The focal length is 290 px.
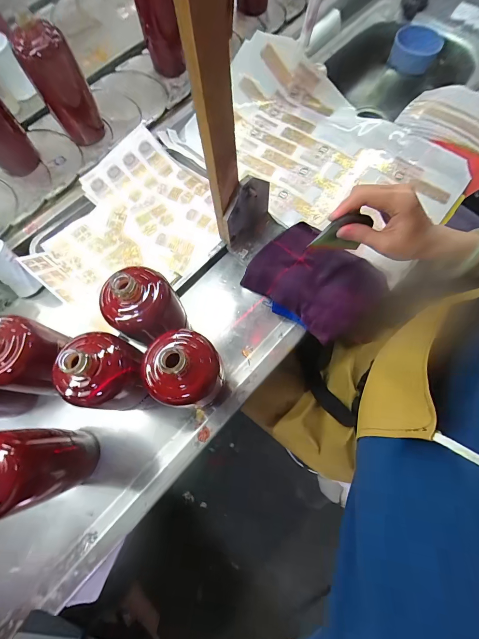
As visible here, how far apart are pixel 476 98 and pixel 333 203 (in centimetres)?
46.4

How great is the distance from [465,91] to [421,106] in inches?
4.94

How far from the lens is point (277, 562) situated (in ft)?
3.099

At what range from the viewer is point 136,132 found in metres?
0.557

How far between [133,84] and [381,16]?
71.2 centimetres

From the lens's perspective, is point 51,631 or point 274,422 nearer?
point 51,631

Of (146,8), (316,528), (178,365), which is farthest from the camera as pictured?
(316,528)

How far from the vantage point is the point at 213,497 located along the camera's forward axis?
102.3cm

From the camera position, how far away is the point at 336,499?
65.0cm

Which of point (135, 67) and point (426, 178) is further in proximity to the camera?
point (135, 67)

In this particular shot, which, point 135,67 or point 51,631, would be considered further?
point 135,67

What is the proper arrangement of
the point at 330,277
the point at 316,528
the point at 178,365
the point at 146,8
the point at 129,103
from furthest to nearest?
1. the point at 316,528
2. the point at 129,103
3. the point at 146,8
4. the point at 330,277
5. the point at 178,365

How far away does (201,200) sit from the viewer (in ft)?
1.810

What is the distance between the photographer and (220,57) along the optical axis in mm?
265

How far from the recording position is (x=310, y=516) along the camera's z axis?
1009mm

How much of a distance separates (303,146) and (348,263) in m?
0.308

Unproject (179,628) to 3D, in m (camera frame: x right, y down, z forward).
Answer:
(-0.167, 0.865, 0.815)

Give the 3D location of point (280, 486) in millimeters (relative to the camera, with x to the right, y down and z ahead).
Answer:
(148, 598, 1046)

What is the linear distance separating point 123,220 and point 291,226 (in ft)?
1.025

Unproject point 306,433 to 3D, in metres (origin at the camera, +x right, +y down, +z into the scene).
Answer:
(0.121, 0.207, 0.528)

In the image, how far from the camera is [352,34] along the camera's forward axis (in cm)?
78.7

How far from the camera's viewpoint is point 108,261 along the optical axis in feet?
1.704

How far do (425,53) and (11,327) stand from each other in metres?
1.066
